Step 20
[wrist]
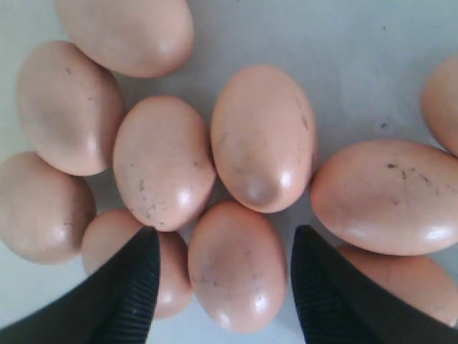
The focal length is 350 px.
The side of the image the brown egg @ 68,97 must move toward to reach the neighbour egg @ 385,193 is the right.
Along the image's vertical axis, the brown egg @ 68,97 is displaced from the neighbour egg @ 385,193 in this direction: up.
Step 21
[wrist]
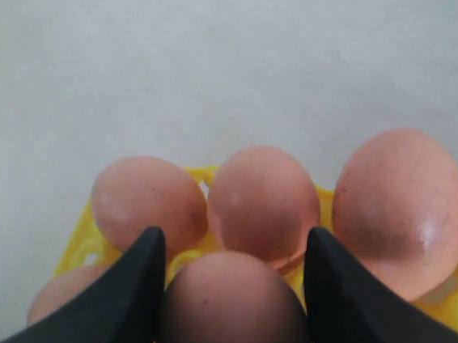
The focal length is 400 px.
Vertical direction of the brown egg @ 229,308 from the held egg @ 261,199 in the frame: down
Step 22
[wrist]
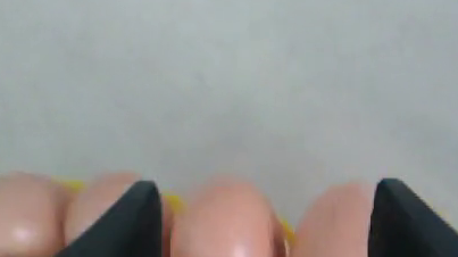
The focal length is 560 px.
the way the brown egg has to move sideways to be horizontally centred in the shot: right.
